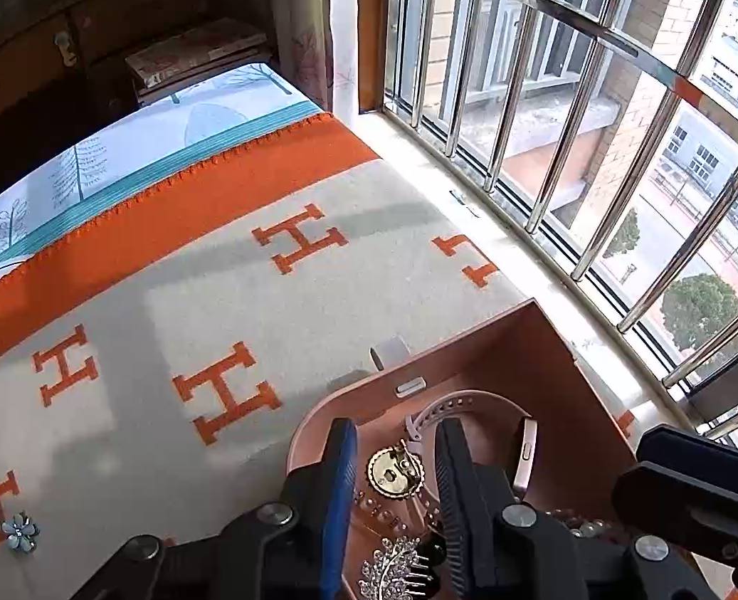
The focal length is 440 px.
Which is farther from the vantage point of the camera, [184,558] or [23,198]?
[23,198]

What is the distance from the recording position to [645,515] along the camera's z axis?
3.53 inches

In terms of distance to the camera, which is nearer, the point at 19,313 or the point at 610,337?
the point at 19,313

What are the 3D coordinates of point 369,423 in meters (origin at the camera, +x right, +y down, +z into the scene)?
(0.000, 0.059, 0.205)

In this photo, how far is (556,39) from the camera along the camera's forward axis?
0.49m

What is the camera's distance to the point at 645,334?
0.59 meters

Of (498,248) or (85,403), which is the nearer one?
(85,403)

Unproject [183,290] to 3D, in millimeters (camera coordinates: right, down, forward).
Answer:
(-114, -7, 253)

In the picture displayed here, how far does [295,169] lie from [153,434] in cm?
20.6

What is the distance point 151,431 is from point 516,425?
0.613 feet

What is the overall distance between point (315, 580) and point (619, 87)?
591 millimetres

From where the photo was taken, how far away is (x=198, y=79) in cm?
66.5

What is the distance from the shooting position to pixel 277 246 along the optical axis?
0.27 meters

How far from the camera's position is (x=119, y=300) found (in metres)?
0.25

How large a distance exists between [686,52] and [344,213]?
16.38 inches

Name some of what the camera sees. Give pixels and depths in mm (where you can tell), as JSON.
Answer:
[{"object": "rhinestone leaf hair comb", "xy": [396, 595], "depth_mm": 129}, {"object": "gold round brooch", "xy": [392, 470], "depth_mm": 179}, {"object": "small blue flower brooch", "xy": [20, 529]}, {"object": "pink jewelry box", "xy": [563, 367], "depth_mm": 181}, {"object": "barred window", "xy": [641, 90]}, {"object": "blanket", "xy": [143, 339], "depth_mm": 235}]

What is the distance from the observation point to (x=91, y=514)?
17.7cm

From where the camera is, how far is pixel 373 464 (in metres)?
0.18
